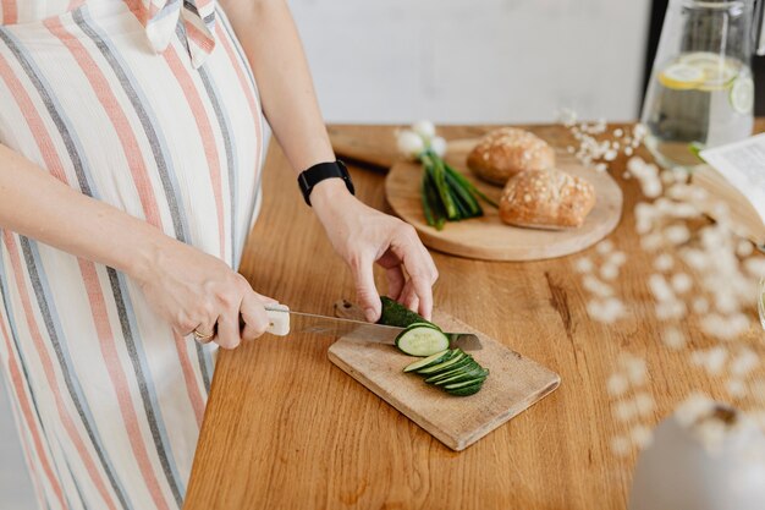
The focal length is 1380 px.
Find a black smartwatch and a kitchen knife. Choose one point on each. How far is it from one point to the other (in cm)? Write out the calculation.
Black smartwatch: at (322, 175), depth ~ 147.4 cm
Kitchen knife: at (346, 329), depth ~ 138.4 cm
Offset in the image plane ~ 16.2 cm
Depth offset = 147.4 - 138.4 = 9.0 cm
Total distance = sqrt(offset in the image plane**2 + depth offset**2) = sqrt(16.2**2 + 9.0**2) = 18.5 cm
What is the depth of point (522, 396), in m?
1.271
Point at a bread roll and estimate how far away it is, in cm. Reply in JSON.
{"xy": [546, 199], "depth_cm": 151.1}
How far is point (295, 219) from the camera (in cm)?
159.8
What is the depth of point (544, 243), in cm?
150.5
